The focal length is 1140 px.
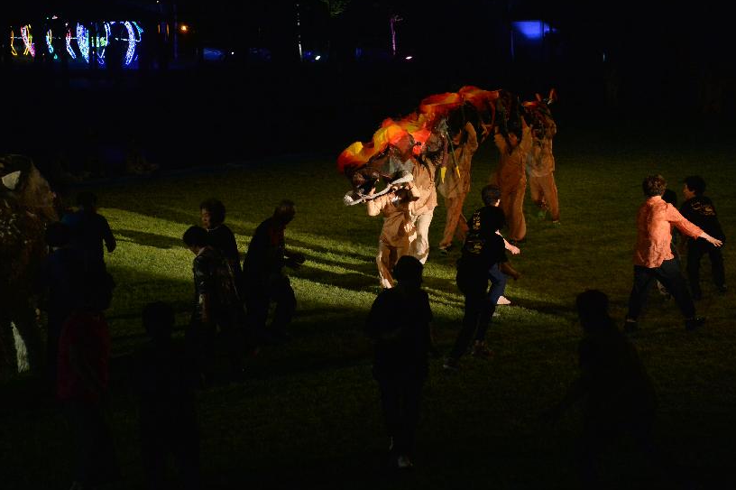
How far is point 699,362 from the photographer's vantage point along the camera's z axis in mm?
10625

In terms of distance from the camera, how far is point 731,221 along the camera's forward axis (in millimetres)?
19581

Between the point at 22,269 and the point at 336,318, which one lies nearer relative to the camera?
the point at 22,269

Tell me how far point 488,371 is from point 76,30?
99.5ft

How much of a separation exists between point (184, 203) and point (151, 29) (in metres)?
17.0

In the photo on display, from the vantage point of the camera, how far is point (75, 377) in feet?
22.9

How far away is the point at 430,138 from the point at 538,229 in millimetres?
4685

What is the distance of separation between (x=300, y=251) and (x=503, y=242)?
24.0ft

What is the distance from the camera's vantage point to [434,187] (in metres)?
14.6

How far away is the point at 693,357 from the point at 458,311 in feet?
10.3

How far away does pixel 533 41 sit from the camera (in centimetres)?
5079

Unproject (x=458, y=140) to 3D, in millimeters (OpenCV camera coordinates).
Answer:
(1343, -1550, 16830)

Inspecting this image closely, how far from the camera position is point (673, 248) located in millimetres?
11970

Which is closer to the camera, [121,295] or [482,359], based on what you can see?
[482,359]

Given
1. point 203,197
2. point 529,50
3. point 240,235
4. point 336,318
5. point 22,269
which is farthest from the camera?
point 529,50

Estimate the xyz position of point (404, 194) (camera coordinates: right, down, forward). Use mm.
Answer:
(431, -596, 13399)

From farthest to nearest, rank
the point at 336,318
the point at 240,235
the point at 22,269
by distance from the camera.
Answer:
the point at 240,235, the point at 336,318, the point at 22,269

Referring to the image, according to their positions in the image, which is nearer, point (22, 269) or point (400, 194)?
point (22, 269)

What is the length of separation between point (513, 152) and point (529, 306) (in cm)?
482

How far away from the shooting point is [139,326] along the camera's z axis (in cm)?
1224

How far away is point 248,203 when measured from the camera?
2220cm

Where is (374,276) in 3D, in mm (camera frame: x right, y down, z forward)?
(92, 429, 15422)

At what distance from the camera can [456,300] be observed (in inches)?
550
